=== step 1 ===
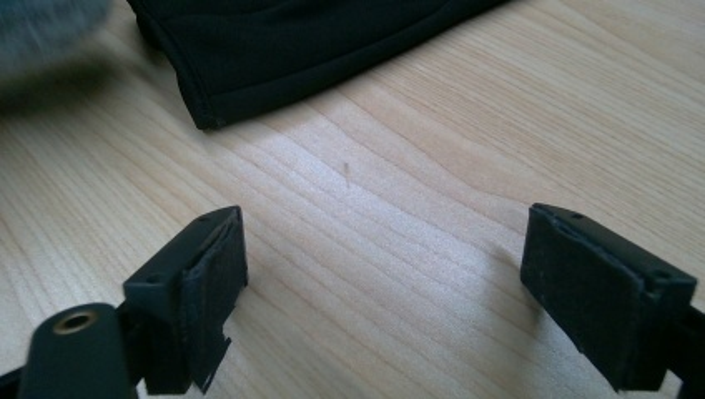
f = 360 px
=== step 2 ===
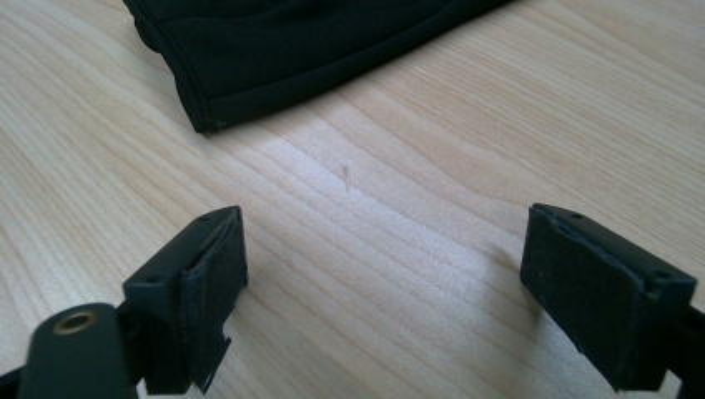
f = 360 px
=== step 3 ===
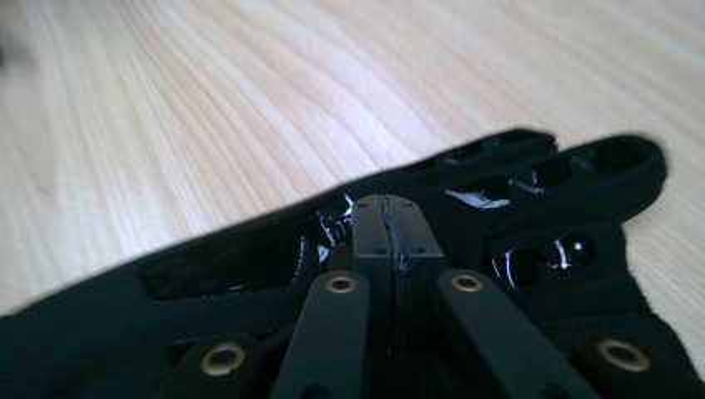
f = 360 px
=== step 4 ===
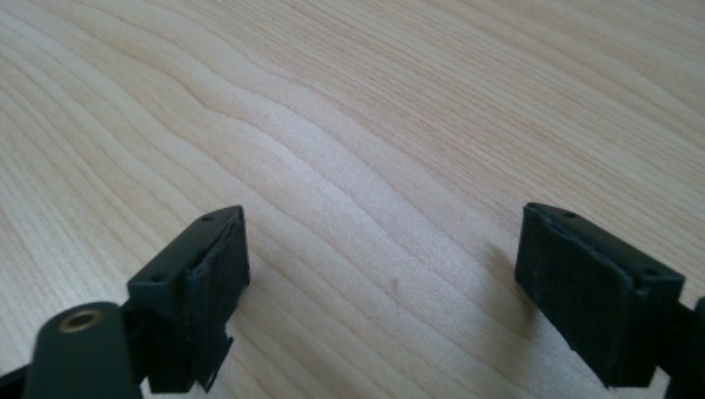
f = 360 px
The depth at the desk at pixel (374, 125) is 13.0 cm.
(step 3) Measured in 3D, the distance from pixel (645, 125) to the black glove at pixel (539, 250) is 9.0 cm.
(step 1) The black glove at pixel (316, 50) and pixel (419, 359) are 10.8 cm apart.
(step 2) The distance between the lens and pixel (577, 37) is 15.3 cm.
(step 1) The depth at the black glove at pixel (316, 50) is 13.2 cm.
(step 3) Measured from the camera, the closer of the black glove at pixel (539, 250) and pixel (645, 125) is the black glove at pixel (539, 250).
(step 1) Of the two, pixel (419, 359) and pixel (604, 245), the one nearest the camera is pixel (604, 245).
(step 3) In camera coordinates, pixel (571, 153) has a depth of 11.9 cm.
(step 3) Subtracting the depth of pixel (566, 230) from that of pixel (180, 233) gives 2.4 cm.
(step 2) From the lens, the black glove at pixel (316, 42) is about 13.2 cm away.
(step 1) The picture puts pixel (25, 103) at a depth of 13.5 cm.
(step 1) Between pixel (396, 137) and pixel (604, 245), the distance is 7.4 cm.
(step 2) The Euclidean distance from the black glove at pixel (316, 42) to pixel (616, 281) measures 11.6 cm.
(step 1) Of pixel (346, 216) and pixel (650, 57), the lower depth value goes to pixel (346, 216).
